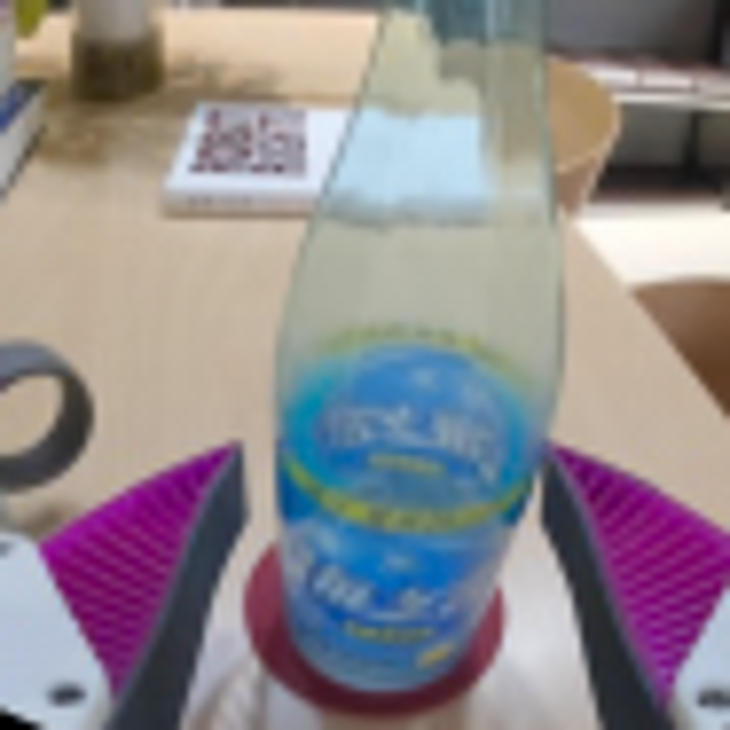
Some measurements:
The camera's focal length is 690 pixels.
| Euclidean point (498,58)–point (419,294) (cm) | 4 |
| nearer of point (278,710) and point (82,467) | point (278,710) |
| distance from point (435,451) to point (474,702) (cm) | 13 |
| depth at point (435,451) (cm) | 13 |
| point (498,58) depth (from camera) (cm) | 9 |
